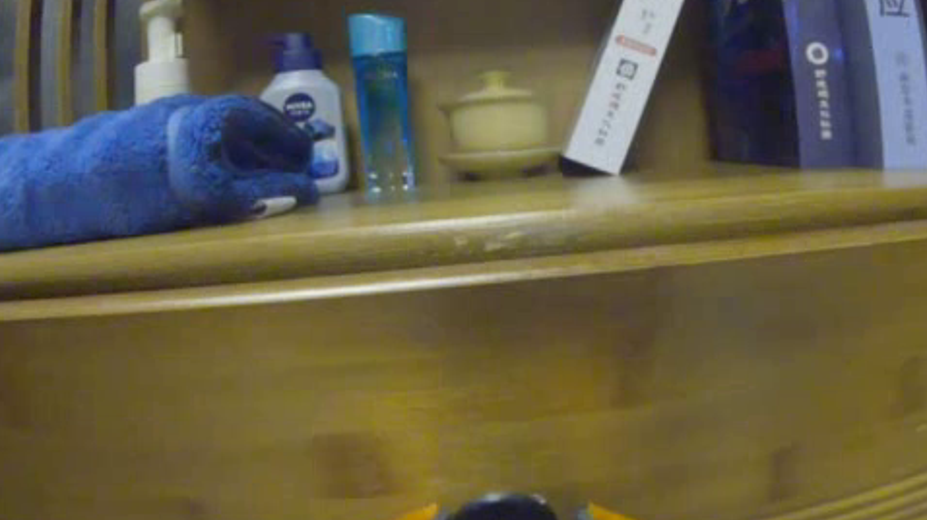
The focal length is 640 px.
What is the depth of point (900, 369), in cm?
16.9
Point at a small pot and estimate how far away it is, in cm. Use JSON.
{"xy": [495, 117], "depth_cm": 40.5}
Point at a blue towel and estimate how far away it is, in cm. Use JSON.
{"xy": [167, 165], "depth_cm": 21.5}
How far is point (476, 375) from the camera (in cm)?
15.5
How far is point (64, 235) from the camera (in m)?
0.22
